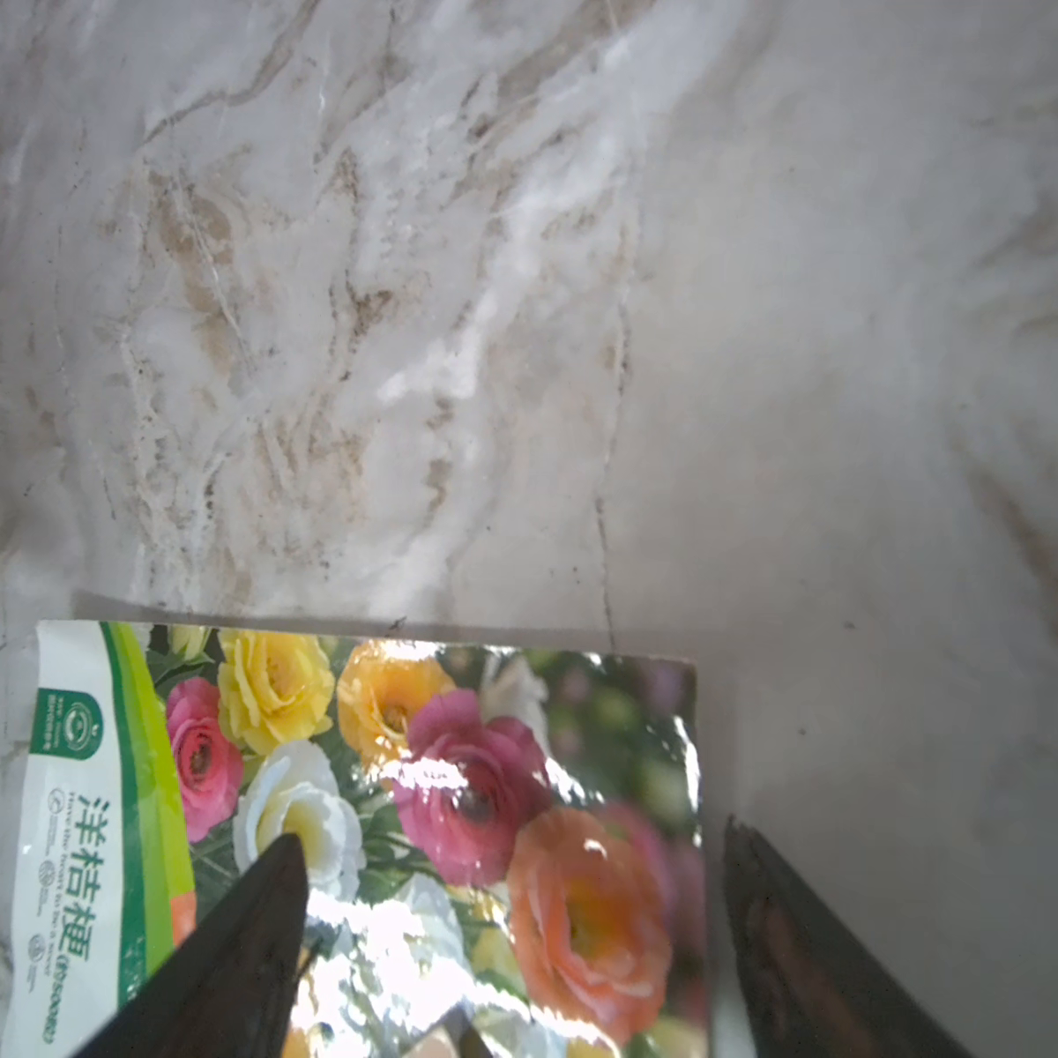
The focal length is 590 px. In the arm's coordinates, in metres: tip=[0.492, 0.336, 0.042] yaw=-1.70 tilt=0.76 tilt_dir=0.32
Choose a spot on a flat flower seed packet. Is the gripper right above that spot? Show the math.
Flat flower seed packet: pixel (415, 778)
Where the gripper would land: (550, 839)
Offset right in the picture ≈ -0.028 m
Offset up in the picture ≈ 0.007 m
Picture right, in the arm's axes = (cos(yaw), sin(yaw)) = (cos(-1.70), sin(-1.70)) = (-0.129, -0.992)
Picture up, in the arm's axes = (-sin(yaw), cos(yaw)) = (0.992, -0.129)
Move = offset right · picture right + offset up · picture up = -0.028 · (-0.129, -0.992) + 0.007 · (0.992, -0.129) = (0.011, 0.027) m
New position = tip + move = (0.492, 0.336) + (0.011, 0.027) = (0.503, 0.363) m
Distance to move = √(0.011² + 0.027²) = 0.029 m
Lined up (within 0.02 m)? 0.029 ≥ 0.02, so no
